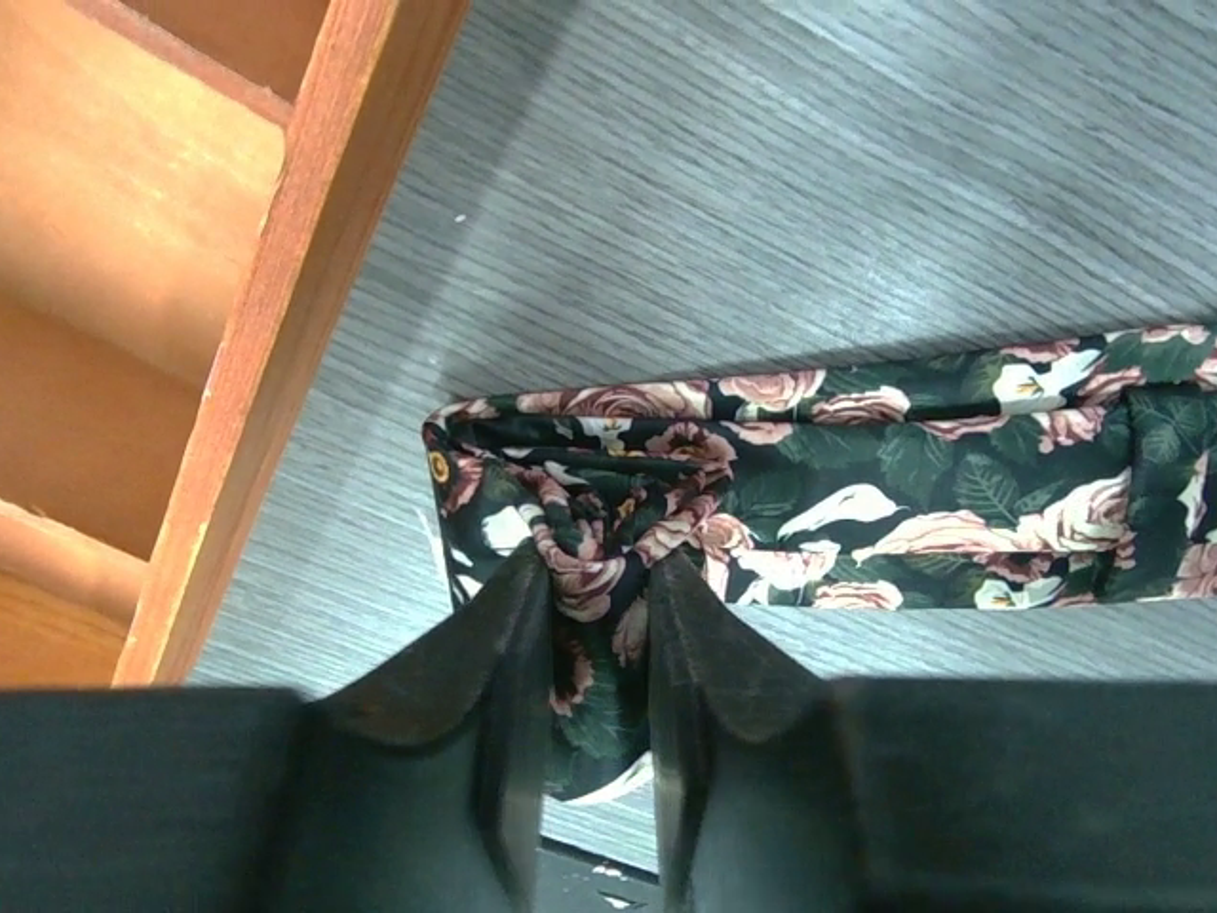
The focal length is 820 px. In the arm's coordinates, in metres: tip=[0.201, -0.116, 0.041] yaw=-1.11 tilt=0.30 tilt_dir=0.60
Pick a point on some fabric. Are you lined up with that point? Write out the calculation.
Fabric: pixel (1172, 461)
Where the gripper would land: (596, 559)
Offset right in the picture ≈ 0.103 m
Offset up in the picture ≈ 0.017 m
Picture right, in the arm's axes = (cos(yaw), sin(yaw)) = (cos(-1.11), sin(-1.11)) = (0.445, -0.896)
Picture up, in the arm's axes = (-sin(yaw), cos(yaw)) = (0.896, 0.445)
Move = offset right × picture right + offset up × picture up = 0.103 × (0.445, -0.896) + 0.017 × (0.896, 0.445) = (0.061, -0.085) m
New position = tip + move = (0.201, -0.116) + (0.061, -0.085) = (0.262, -0.201) m
Distance to move = √(0.061² + (-0.085)²) = 0.105 m
Lined up (within 0.02 m)? 0.105 ≥ 0.02, so no
